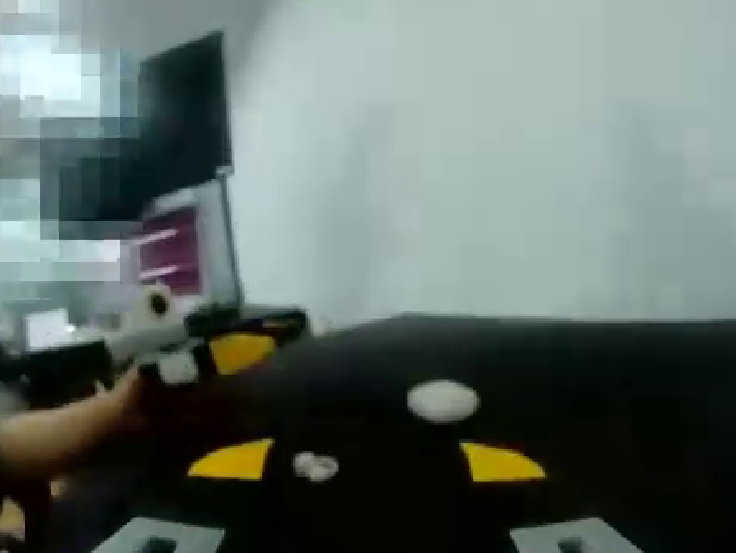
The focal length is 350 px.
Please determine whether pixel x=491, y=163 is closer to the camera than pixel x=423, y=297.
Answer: yes
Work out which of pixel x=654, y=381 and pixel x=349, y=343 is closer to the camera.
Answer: pixel x=654, y=381
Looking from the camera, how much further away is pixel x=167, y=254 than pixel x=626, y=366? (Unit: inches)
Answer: about 17.2 inches
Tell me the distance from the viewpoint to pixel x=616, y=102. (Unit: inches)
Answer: about 14.4 inches
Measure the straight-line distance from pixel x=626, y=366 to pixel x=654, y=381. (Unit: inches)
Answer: about 2.0 inches
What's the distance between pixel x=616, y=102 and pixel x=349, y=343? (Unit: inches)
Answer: about 24.1 inches
